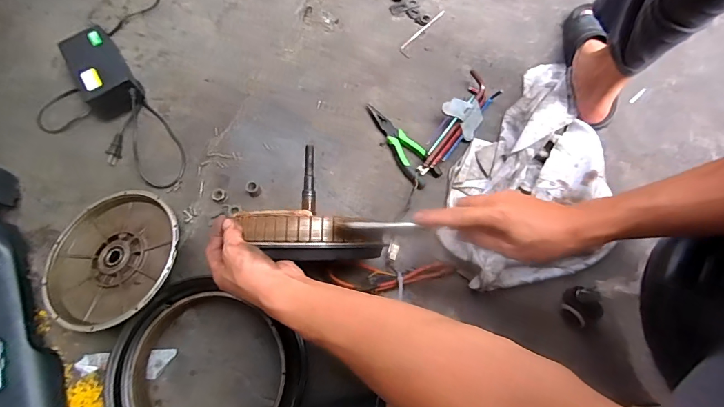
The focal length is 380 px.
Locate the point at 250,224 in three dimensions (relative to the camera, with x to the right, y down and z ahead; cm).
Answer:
(-13.2, 2.5, 45.2)

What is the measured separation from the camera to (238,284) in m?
0.40

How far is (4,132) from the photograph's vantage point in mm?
703

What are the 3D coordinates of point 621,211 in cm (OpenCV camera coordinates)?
(25.7, 0.8, 37.9)

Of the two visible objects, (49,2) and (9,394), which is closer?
(9,394)

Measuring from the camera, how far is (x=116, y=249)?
1.966 ft

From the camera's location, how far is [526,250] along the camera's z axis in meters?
0.41

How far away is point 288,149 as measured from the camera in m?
0.71

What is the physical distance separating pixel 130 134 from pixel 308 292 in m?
0.53

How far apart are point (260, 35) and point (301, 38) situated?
8.4 centimetres

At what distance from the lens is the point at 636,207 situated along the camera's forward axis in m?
0.37

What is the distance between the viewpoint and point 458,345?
288mm

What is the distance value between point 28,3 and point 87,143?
390 millimetres

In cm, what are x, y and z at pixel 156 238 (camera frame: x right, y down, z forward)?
(-32.7, 5.5, 60.7)

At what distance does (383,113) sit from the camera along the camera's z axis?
73.0cm

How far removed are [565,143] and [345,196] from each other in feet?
1.35

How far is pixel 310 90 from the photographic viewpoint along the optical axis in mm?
747

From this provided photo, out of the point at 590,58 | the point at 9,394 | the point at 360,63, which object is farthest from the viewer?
the point at 360,63

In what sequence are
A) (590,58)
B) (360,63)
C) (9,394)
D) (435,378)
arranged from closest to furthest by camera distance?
1. (435,378)
2. (9,394)
3. (590,58)
4. (360,63)

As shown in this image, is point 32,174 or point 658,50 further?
point 32,174

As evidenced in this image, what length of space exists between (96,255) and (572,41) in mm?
916

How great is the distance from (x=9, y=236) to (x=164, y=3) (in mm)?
526

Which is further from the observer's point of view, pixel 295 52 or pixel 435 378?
pixel 295 52
